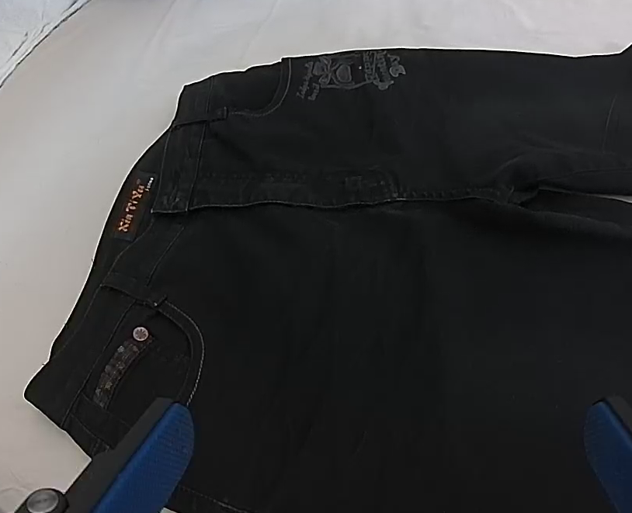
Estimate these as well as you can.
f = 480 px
**Question:** In terms of depth, which comes first from the camera: pixel <236, 231> or pixel <382, 352>?
**Answer:** The nearer one is pixel <382, 352>.

**Question:** distance from camera to pixel <288, 452>? [meters] Roughly is fine.
**Answer:** That's 0.23m.

**Question:** Give the depth of pixel <21, 191> relative to the camera. [meters] Roughly is fine.
**Answer:** Somewhere near 0.45m.

